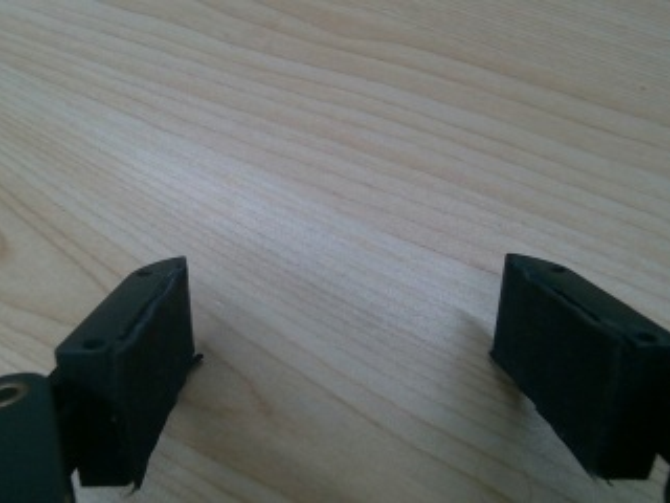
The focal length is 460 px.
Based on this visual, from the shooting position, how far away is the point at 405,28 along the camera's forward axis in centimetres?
16.7

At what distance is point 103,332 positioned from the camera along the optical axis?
2.42 inches

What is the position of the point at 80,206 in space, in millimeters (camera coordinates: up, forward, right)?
(12, 121, -70)

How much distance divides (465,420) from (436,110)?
0.308ft

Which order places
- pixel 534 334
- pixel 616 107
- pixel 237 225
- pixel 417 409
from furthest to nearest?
pixel 616 107
pixel 237 225
pixel 417 409
pixel 534 334

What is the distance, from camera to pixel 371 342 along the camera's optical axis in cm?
10.7

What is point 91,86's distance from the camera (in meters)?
0.14

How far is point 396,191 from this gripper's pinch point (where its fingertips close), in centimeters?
3.3

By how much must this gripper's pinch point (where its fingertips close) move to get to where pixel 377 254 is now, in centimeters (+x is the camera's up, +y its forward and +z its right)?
(0.6, 0.6, 0.9)

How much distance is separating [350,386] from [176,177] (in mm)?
76

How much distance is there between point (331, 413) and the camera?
99 mm

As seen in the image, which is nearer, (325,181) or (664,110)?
(325,181)

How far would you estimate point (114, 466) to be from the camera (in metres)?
0.06

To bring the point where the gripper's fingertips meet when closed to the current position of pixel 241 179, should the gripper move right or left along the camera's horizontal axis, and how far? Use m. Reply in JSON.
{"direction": "left", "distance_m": 0.029}

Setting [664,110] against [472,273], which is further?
[664,110]

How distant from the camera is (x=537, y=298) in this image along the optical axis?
7.9 cm

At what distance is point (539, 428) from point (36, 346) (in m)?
0.11

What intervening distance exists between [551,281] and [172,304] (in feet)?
0.21

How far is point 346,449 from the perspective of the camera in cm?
9.5

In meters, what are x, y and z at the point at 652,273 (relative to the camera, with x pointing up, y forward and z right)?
(-0.006, 0.121, 0.081)

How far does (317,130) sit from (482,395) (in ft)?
0.28

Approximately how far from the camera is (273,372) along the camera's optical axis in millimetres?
102

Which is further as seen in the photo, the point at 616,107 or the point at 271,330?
the point at 616,107

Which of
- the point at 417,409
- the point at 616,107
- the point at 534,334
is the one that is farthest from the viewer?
the point at 616,107

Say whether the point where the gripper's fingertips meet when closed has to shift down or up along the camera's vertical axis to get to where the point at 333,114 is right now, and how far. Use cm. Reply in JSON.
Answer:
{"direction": "up", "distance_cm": 5.0}

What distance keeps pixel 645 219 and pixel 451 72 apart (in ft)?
0.24

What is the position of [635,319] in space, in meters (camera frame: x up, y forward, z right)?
(-0.010, 0.067, 0.042)
